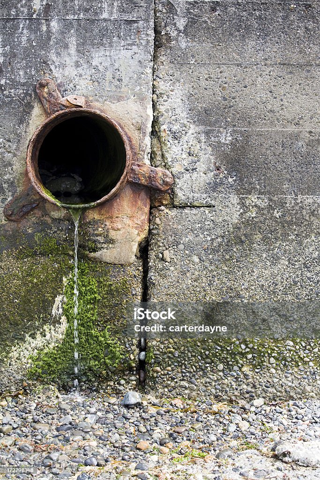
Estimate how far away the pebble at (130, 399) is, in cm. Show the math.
Edge pixels: (121, 401), (141, 400)
Physical size ~ 12.8 cm
Apparent size = sqrt((141 - 121)**2 + (401 - 400)**2) = 20 px
Focal length ~ 430 px
Depth = focal length * physical size / apparent size = 430 * 12.8 / 20 = 275.2 cm
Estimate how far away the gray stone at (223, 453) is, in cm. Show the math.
Edge pixels: (215, 456), (233, 451)
Physical size ~ 10.2 cm
Apparent size = sqrt((233 - 215)**2 + (456 - 451)**2) = 19 px
Depth = focal length * physical size / apparent size = 430 * 10.2 / 19 = 230.8 cm
